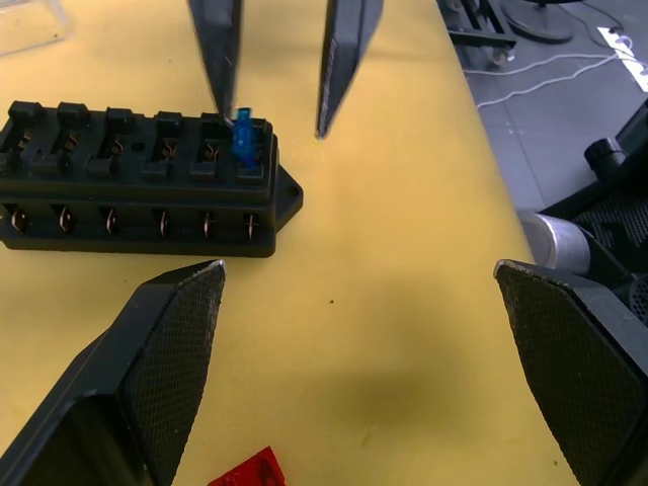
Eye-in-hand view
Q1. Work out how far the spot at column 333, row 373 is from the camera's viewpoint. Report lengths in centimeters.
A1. About 12.3 cm

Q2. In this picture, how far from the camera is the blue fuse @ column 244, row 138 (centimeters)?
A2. About 12.5 cm

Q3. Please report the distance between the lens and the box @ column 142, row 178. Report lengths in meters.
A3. About 0.122 m

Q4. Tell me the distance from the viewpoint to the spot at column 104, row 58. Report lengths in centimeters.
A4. About 20.3 cm

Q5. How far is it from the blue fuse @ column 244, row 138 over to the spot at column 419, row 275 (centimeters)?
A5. About 7.8 cm

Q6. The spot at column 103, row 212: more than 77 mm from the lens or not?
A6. Yes

